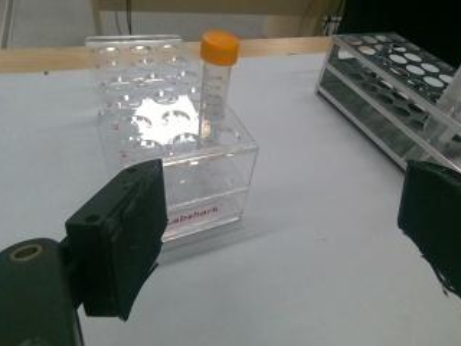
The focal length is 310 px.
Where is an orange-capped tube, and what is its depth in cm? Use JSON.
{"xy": [219, 46], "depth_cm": 16.4}
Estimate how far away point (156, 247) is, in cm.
8.6
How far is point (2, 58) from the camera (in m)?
0.37
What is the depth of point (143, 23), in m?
2.08
